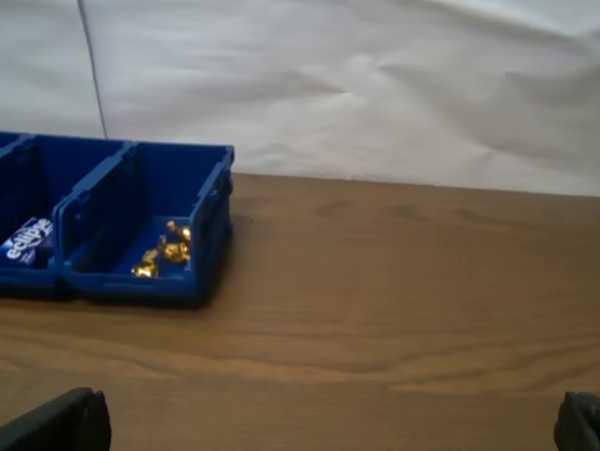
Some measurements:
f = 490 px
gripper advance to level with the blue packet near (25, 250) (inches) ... 10.3
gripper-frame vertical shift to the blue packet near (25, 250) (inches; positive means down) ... 4.5
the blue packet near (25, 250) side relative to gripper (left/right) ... left
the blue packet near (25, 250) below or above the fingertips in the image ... above
